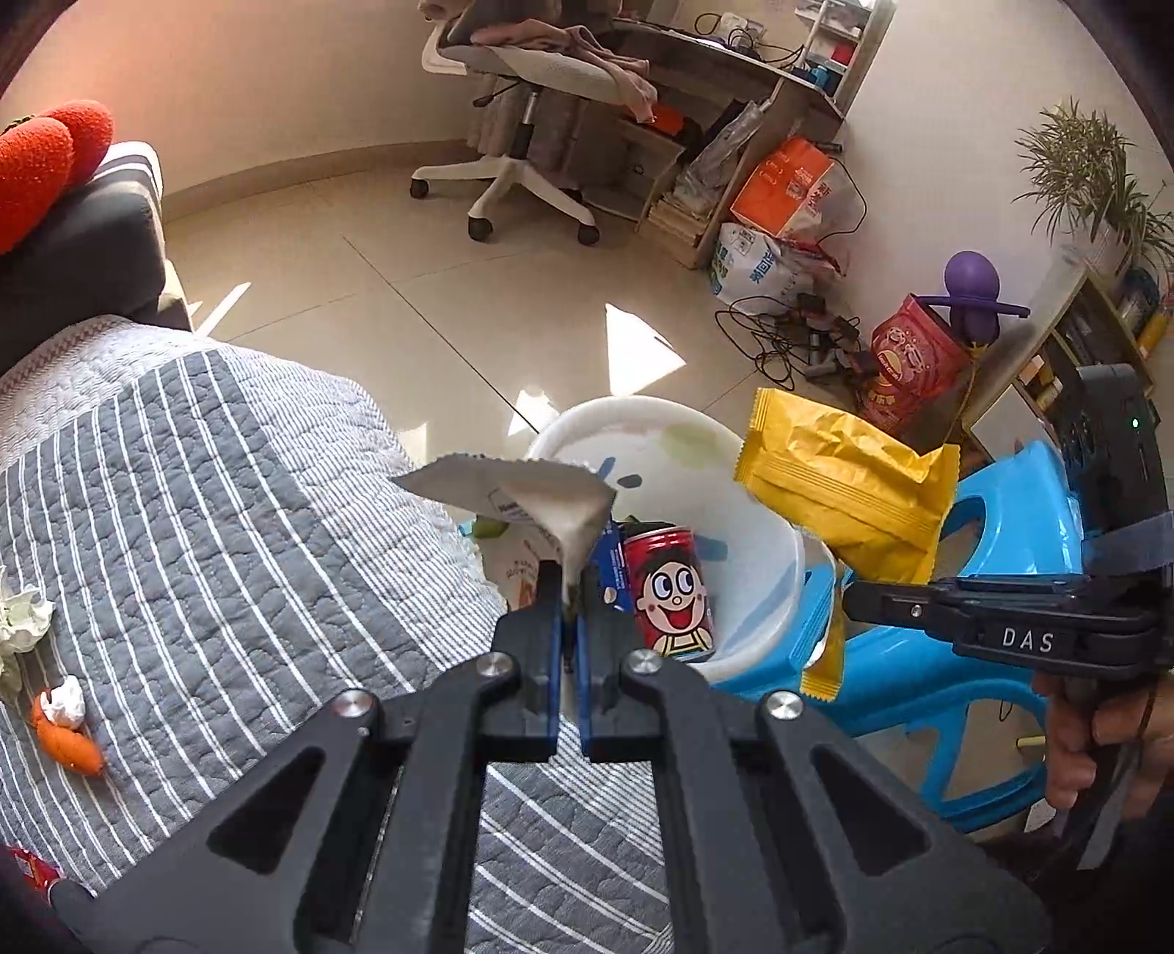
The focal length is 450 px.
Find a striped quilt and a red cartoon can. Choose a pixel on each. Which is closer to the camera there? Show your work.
Striped quilt: at (221, 541), depth ~ 19.4 cm
Red cartoon can: at (670, 601), depth ~ 26.8 cm
Comparison: 19.4 < 26.8
Answer: striped quilt
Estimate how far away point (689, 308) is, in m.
1.101
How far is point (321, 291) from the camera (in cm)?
75.5
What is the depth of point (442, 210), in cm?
109.0
